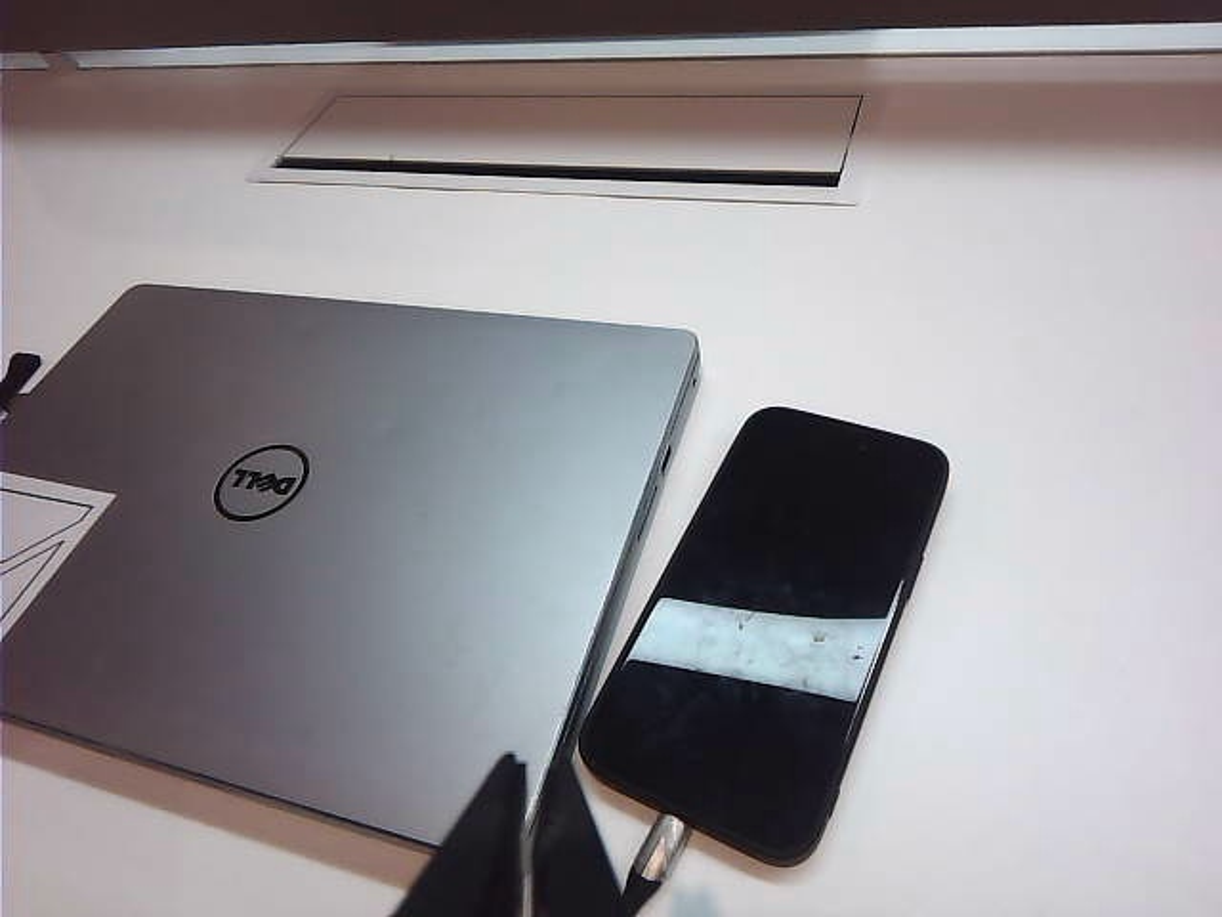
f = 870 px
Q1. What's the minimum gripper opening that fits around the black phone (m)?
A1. My estimate is 0.080 m.

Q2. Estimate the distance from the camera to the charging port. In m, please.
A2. 0.266 m.

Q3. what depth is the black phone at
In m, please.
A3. About 0.296 m.

